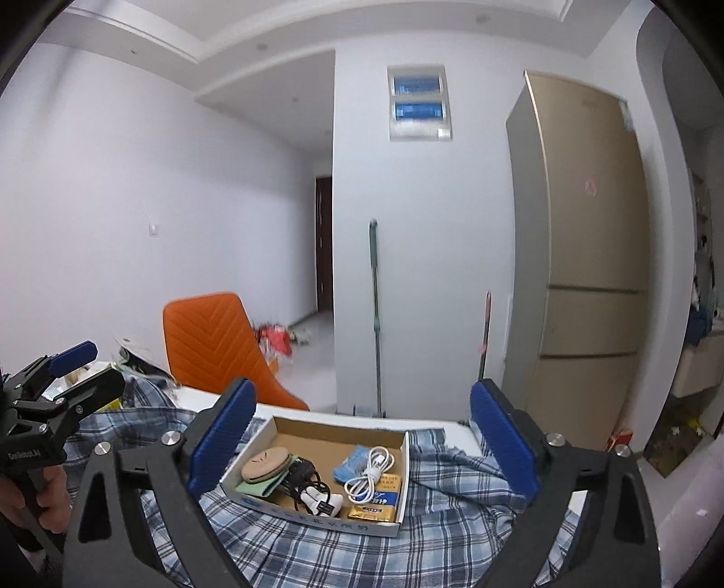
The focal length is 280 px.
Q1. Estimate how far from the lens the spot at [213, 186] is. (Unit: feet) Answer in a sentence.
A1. From the lens, the spot at [213, 186] is about 6.8 ft away.

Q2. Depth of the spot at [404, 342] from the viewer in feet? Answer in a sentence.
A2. The spot at [404, 342] appears at a camera distance of 4.8 ft.

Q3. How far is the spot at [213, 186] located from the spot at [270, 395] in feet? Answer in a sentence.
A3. The real-world distance between the spot at [213, 186] and the spot at [270, 395] is approximately 6.5 ft.

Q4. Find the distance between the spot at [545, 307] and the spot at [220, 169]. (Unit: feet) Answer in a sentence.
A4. The spot at [545, 307] and the spot at [220, 169] are 8.7 ft apart.

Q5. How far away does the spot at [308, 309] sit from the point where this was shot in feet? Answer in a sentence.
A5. The z-distance from the camera to the spot at [308, 309] is 13.8 ft.

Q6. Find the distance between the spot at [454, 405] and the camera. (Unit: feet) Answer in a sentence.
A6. The camera's distance to the spot at [454, 405] comes out to 4.8 ft.

